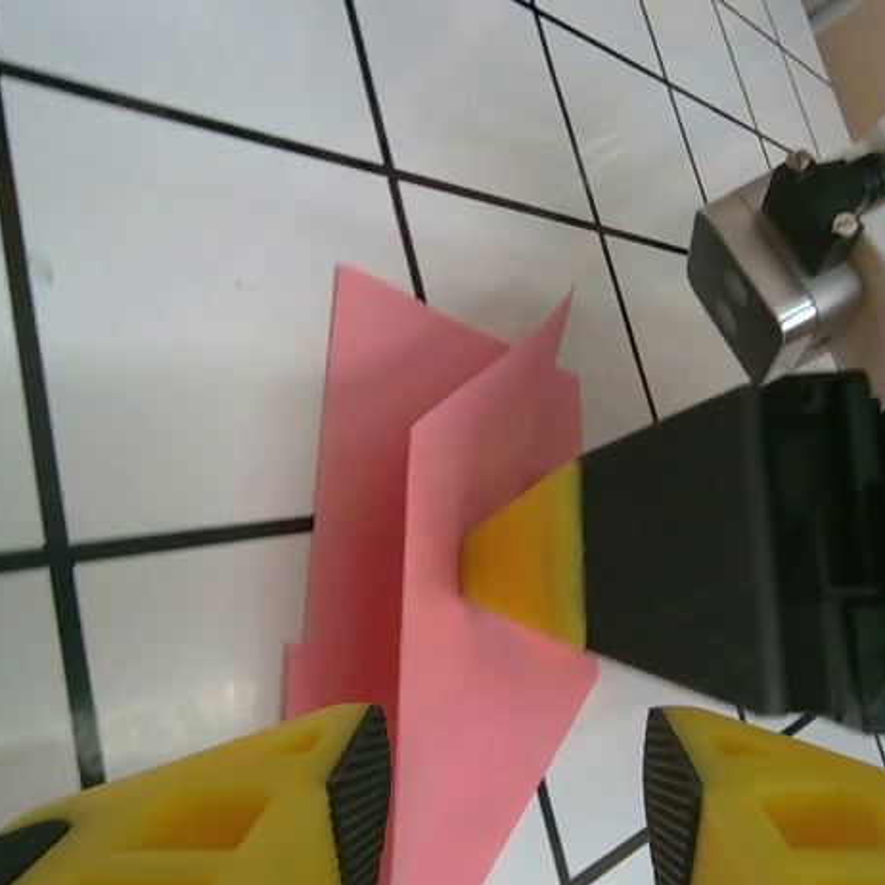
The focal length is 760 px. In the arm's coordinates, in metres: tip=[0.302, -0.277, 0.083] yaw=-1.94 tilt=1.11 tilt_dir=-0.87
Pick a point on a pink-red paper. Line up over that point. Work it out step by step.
Pink-red paper: at (474, 675)
Spot straight below the gripper: (240, 768)
Error right in the image ≈ 0.055 m
Error up in the image ≈ 0.024 m
Image right, in the arm's axes = (cos(yaw), sin(yaw)) = (cos(-1.94), sin(-1.94)) = (-0.361, -0.933)
Image up, in the arm's axes = (-sin(yaw), cos(yaw)) = (0.933, -0.361)
Move = error right × image right + error up × image up = 0.055 × (-0.361, -0.933) + 0.024 × (0.933, -0.361) = (0.003, -0.060) m
Goal = tip + move = (0.302, -0.277) + (0.003, -0.060) = (0.305, -0.337) m
Distance to move = √(0.003² + (-0.060)²) = 0.060 m
Already lined up (within 0.02 m)? 0.060 ≥ 0.02, so no
